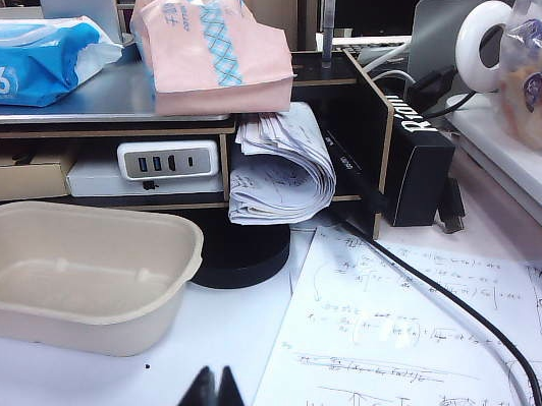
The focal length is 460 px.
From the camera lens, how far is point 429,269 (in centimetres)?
37.8

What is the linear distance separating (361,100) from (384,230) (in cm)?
12.0

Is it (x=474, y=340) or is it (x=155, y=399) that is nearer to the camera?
(x=155, y=399)

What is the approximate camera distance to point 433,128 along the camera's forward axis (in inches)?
16.26

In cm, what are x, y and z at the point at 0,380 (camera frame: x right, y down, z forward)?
(-16.4, 10.8, 28.2)

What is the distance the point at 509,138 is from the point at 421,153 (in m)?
0.131

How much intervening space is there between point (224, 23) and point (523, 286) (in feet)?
0.995

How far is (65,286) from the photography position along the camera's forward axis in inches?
13.93

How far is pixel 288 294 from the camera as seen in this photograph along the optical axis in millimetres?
350

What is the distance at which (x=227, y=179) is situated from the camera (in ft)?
1.234

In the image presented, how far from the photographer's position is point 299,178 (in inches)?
14.50

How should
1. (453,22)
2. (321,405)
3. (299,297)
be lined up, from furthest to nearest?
(453,22) → (299,297) → (321,405)

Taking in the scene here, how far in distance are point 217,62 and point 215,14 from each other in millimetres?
48

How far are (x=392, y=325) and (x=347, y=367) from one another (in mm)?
51

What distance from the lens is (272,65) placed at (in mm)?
343

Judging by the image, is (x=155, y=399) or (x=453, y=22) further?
(x=453, y=22)

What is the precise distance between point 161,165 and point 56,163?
0.289 ft

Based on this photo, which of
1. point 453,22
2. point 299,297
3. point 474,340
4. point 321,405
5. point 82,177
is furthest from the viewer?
point 453,22

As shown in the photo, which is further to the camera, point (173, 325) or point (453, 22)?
point (453, 22)

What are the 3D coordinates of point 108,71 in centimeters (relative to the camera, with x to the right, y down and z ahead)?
(-15.5, -12.5, 43.8)

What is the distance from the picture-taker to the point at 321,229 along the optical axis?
426 mm

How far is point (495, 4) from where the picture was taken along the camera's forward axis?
0.463m

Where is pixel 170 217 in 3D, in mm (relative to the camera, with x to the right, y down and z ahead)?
(-77, 11, 352)
